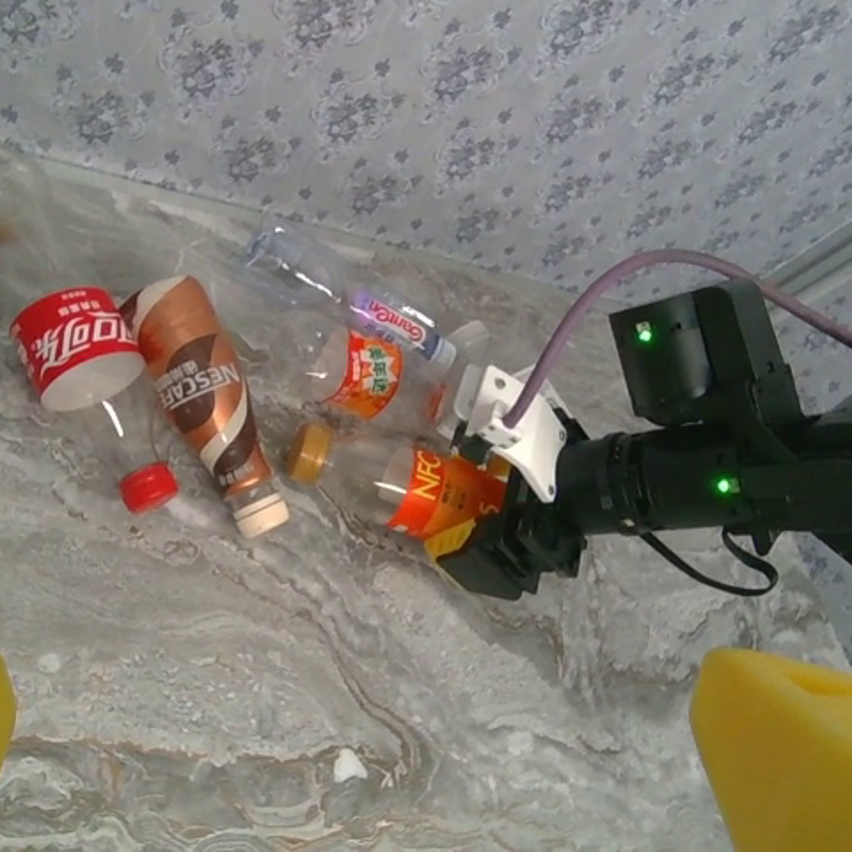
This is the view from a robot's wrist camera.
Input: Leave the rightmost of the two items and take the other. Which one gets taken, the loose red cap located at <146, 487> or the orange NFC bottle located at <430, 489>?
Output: the loose red cap
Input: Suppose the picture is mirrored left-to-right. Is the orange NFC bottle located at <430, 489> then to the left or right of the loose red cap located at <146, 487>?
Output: left
